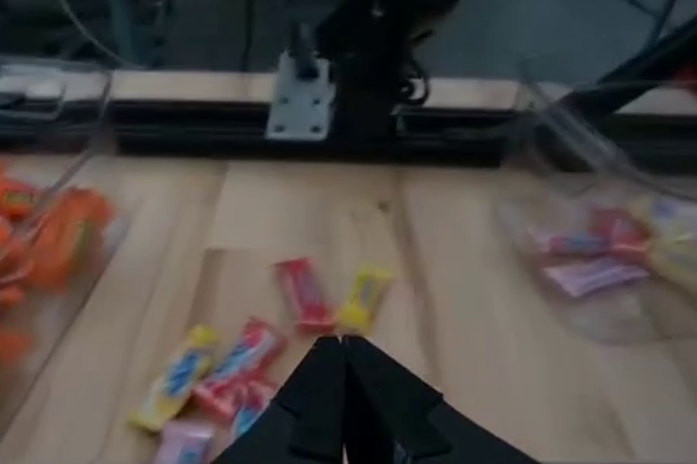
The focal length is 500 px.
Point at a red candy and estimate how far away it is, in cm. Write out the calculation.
Position in the image: (295, 275)
Edges: (287, 303), (322, 290)
Size in the image = sqrt((322 - 287)^2 + (303 - 290)^2) = 37 px
True size: about 2.3 cm
Distance = focal length * true size / size in the image = 500 * 2.3 / 37 = 31.1 cm
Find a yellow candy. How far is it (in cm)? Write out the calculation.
Position in the image: (168, 394)
Edges: (145, 429), (213, 329)
Size in the image = sqrt((213 - 145)^2 + (429 - 329)^2) = 121 px
True size: about 6.0 cm
Distance = focal length * true size / size in the image = 500 * 6.0 / 121 = 24.8 cm
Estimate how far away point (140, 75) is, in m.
0.56
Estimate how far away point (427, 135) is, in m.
0.42
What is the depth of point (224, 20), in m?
2.94
